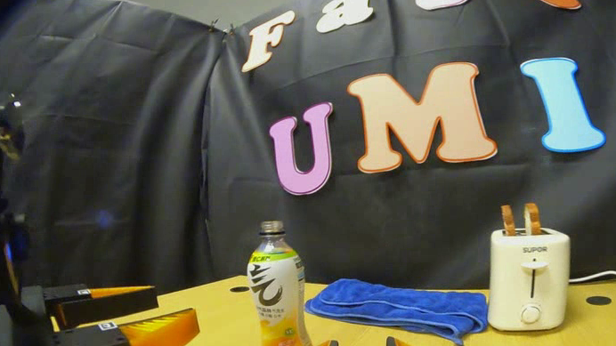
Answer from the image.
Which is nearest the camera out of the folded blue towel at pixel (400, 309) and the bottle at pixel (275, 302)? The bottle.
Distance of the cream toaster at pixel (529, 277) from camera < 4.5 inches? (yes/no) no
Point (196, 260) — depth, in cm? Around 107.2 centimetres.
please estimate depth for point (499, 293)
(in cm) Maybe 30.7 centimetres.
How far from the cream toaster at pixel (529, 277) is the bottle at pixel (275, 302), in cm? Somewhere around 33.7 centimetres.
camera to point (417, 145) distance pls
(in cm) 72.5 centimetres, roughly.
